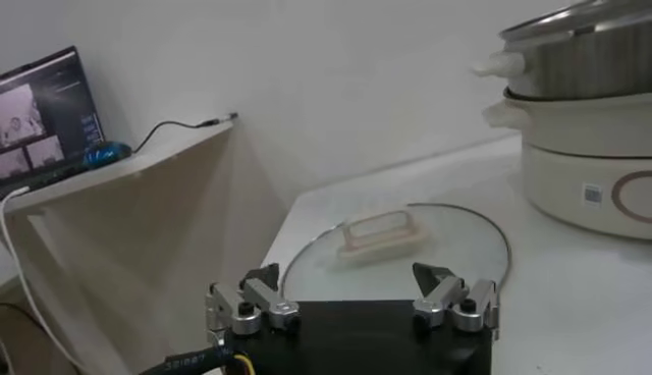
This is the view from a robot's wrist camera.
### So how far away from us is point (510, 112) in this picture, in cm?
37.6 cm

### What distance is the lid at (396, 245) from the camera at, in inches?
17.7 in

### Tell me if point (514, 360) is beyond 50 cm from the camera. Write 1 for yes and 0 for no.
0

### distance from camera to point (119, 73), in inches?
30.6 in

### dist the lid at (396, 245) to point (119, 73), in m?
0.750 m

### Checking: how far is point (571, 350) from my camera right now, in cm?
24.6 cm

